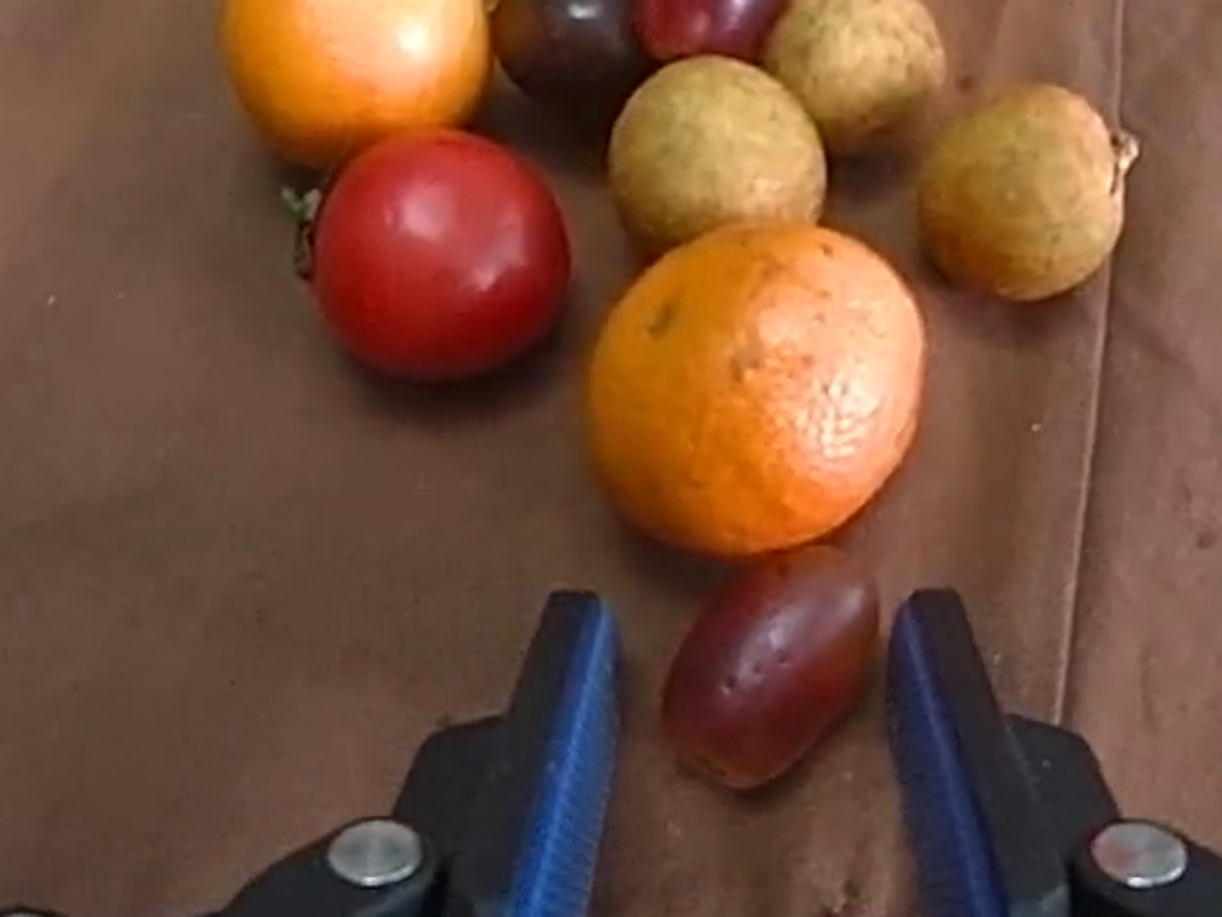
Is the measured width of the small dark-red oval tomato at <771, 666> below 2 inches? yes
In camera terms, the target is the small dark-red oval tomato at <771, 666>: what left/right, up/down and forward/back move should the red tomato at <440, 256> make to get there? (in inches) right 1.5 inches, then down 1.6 inches, then back 0.8 inches
